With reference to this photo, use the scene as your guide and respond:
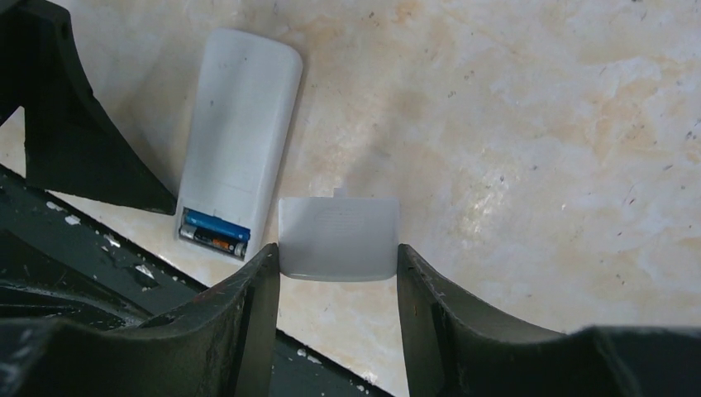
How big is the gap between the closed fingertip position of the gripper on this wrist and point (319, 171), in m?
0.077

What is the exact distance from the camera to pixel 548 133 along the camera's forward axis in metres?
0.190

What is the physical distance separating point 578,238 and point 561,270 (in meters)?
0.020

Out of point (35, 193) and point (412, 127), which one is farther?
point (35, 193)

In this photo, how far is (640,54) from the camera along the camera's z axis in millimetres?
176

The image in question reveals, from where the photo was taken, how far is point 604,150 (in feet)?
0.616

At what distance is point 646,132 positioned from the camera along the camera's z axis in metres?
0.183

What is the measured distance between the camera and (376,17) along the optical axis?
0.191 m

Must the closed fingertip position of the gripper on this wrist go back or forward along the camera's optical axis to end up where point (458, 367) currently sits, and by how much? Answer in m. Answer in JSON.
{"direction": "back", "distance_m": 0.086}

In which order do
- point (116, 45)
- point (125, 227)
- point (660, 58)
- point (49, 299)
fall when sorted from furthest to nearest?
1. point (125, 227)
2. point (116, 45)
3. point (660, 58)
4. point (49, 299)

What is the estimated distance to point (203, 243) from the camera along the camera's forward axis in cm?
22.1

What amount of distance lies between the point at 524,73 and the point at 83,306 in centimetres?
23.2

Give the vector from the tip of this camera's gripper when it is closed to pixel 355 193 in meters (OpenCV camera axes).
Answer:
(0.007, -0.025, 0.064)

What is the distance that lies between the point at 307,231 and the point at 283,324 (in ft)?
0.406

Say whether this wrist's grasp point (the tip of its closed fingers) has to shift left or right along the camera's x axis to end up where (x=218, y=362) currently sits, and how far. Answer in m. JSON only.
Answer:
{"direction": "left", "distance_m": 0.021}

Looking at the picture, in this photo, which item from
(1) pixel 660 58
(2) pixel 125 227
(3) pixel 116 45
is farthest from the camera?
(2) pixel 125 227

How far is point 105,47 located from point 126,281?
155mm

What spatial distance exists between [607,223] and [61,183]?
307mm

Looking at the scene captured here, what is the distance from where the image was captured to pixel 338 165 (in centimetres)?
21.2

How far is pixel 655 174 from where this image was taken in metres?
0.186

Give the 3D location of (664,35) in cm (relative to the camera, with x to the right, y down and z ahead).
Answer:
(15.3, -8.1, 17.3)

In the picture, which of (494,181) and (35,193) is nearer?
(494,181)

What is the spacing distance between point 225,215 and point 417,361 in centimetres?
15.1

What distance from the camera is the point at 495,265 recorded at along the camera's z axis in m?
0.209

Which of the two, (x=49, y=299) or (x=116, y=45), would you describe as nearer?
(x=49, y=299)

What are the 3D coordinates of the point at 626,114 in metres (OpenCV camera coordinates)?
(0.142, -0.045, 0.183)

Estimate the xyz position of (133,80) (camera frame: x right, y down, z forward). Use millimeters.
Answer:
(-135, -75, 220)
